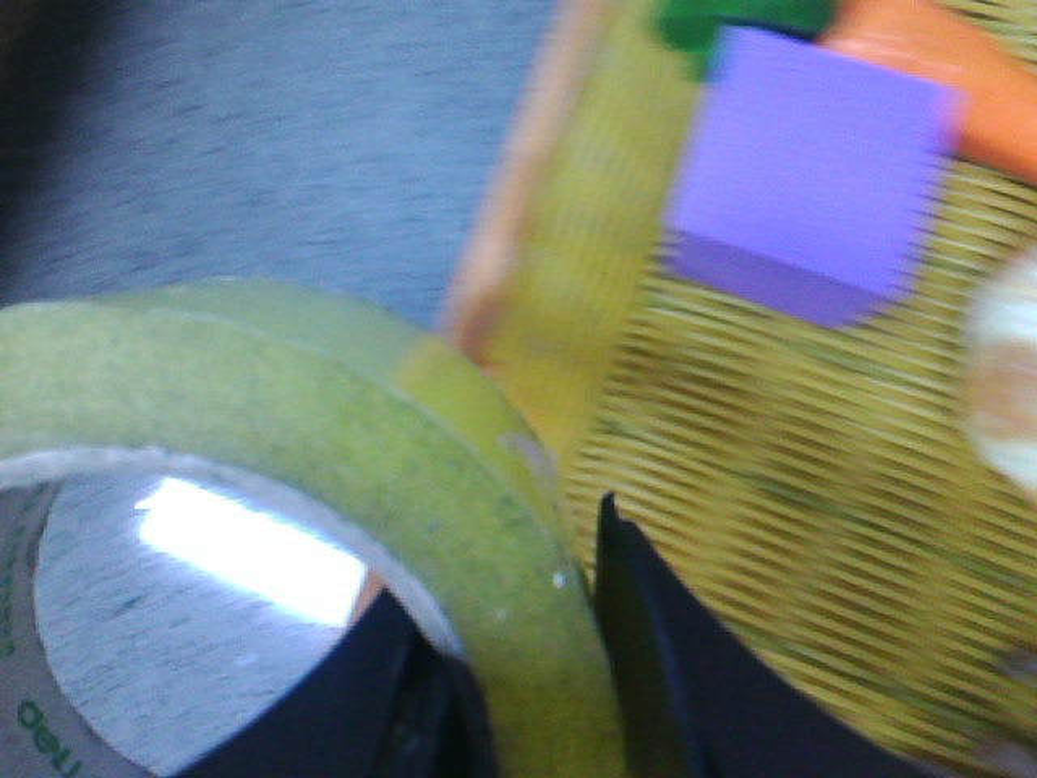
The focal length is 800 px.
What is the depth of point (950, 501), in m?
0.263
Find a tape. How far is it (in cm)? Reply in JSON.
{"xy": [303, 401], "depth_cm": 8.1}
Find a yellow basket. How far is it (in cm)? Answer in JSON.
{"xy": [789, 457], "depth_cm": 26.8}
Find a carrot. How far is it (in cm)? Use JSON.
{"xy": [909, 36], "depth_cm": 24.1}
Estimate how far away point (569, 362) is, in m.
0.254
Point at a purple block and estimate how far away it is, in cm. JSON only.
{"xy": [812, 169], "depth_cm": 21.8}
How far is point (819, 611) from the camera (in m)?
0.259
